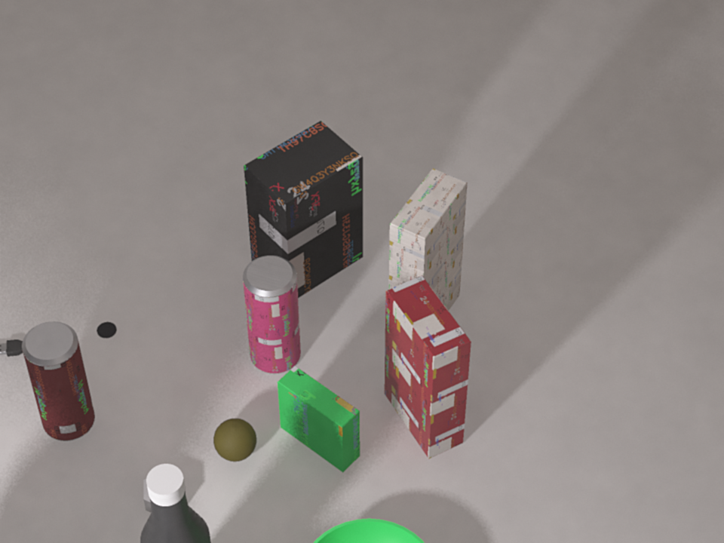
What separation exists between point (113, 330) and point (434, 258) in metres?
0.36

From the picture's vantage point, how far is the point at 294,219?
1.66m

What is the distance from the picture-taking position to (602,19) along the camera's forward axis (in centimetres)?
203.9

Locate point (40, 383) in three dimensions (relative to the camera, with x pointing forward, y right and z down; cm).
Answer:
(156.0, -30.7, 10.7)

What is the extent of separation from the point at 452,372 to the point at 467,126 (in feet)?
1.56

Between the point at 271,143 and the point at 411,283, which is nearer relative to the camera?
the point at 411,283

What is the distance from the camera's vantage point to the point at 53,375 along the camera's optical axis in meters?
1.55

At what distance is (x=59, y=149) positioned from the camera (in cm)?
189.7

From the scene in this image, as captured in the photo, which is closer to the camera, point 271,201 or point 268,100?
point 271,201

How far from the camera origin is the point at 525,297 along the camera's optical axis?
1753 millimetres

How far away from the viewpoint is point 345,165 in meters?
1.66

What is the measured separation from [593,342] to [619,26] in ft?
1.64

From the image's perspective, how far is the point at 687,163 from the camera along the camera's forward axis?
6.168ft

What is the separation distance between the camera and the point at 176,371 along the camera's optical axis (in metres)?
1.69

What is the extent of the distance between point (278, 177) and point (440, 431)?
0.30 m

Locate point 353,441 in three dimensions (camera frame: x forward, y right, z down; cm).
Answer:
(159.0, -0.8, 16.5)

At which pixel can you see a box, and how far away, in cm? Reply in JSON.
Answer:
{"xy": [319, 418], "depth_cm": 157.2}

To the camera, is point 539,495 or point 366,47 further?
point 366,47
